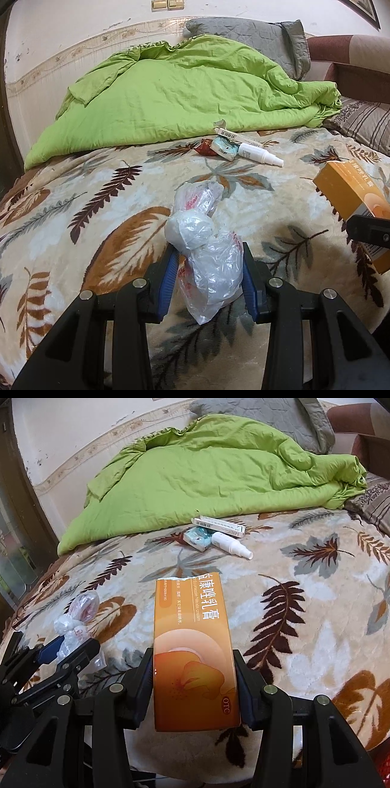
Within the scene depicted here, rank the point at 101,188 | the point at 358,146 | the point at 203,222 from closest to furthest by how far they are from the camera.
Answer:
the point at 203,222 < the point at 101,188 < the point at 358,146

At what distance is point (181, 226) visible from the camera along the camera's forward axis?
0.10 m

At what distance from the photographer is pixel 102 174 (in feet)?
1.15

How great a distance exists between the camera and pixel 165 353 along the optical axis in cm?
10.4

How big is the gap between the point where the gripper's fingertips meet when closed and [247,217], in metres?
0.11

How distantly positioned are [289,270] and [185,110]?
54.9cm

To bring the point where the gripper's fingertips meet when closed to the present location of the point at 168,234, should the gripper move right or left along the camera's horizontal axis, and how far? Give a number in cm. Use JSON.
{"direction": "left", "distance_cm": 2.4}

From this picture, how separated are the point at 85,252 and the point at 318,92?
31.63 inches

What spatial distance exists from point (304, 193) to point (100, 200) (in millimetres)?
328

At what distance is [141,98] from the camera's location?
0.54m

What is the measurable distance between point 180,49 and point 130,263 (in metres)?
0.91

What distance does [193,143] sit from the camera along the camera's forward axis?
1.635ft

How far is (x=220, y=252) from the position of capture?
9.7 cm

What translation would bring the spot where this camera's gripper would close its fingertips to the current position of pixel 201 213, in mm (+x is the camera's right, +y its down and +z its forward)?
(-5, -27, -20)

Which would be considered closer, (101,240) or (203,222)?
(203,222)

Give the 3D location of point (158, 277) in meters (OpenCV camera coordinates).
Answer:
(-0.018, 0.041, 0.084)

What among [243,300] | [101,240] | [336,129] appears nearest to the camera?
[243,300]

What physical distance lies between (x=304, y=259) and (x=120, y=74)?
781 mm

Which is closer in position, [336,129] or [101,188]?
[101,188]

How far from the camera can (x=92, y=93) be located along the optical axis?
0.52 meters

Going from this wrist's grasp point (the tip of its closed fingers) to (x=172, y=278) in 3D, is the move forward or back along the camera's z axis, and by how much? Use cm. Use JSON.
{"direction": "back", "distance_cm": 3.6}

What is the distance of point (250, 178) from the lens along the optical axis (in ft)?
1.01

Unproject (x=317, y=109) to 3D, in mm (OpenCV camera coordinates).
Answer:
(474, -342, 552)

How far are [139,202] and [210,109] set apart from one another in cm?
43.5

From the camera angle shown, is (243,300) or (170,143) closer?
(243,300)

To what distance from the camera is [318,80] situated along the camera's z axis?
0.66 metres

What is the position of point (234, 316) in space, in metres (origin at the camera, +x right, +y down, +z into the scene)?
(0.030, 0.097, 0.123)
